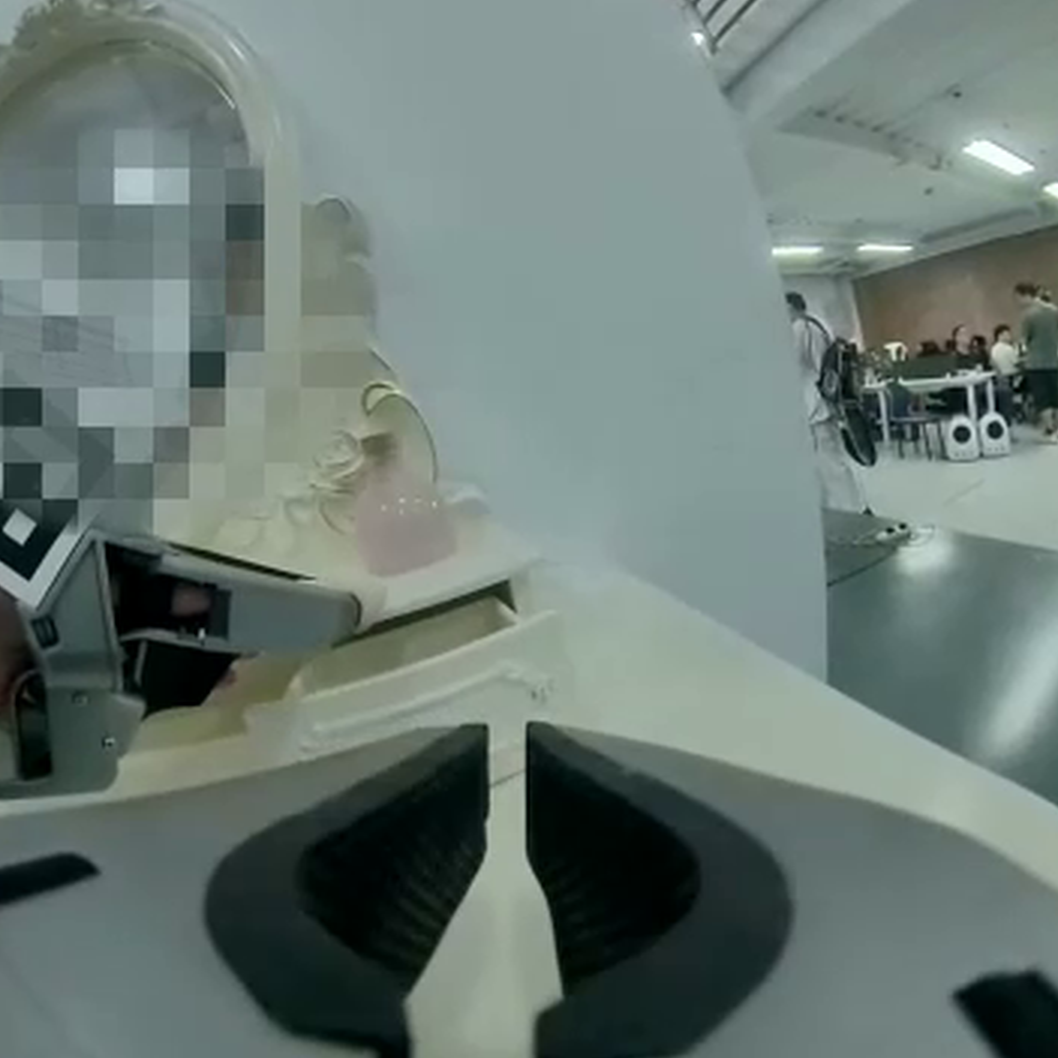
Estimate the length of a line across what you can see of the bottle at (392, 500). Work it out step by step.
True size ≈ 6.4 cm
Opposite edges: (356, 513), (433, 488)
Apparent size = √((433 - 356)² + (513 - 488)²) = 81 px
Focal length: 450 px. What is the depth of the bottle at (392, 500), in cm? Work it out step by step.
Distance from the camera = focal length × true size / apparent size = 450 × 6.4 / 81 = 35.6 cm
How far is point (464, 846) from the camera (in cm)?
9.5
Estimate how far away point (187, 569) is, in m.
0.15
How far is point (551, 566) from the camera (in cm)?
46.8
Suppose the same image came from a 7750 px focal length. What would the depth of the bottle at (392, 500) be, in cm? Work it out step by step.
Distance from the camera = focal length × true size / apparent size = 7750 × 6.4 / 81 = 612.3 cm
